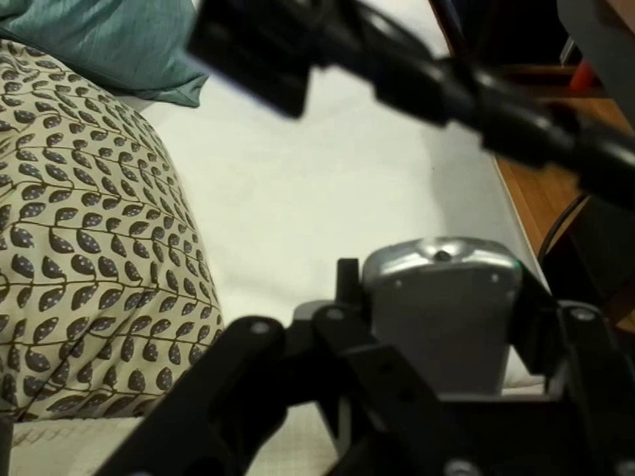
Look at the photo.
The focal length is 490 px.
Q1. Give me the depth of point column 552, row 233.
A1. 60.8 cm

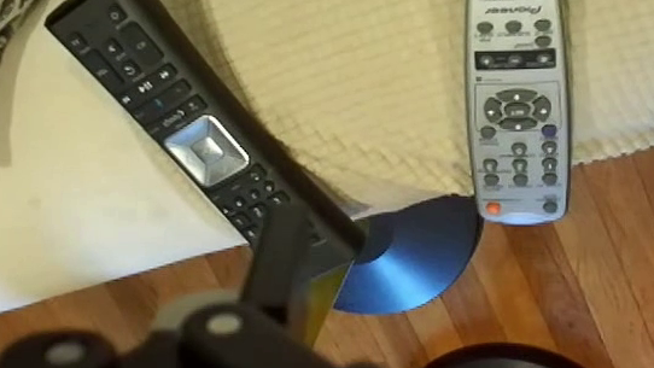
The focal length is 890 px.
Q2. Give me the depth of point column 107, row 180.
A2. 48.8 cm

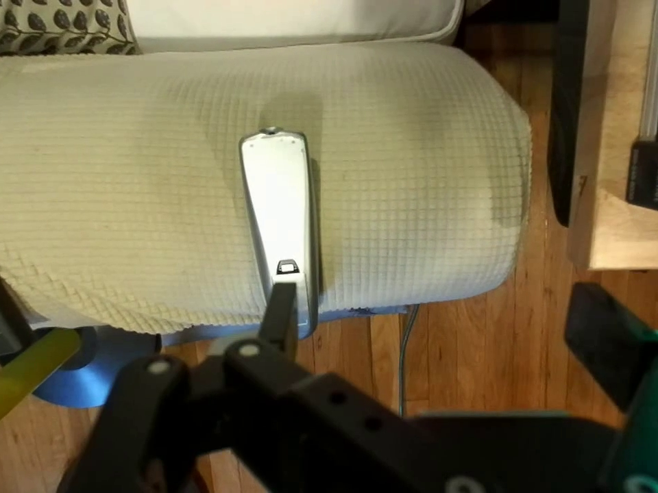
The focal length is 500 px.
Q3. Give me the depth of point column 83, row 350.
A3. 101.8 cm

